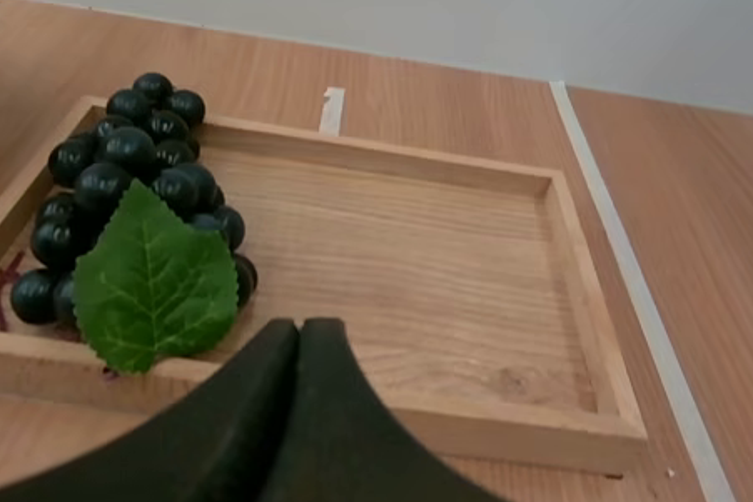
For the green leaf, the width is 5.3cm.
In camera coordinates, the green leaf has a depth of 21.7cm.
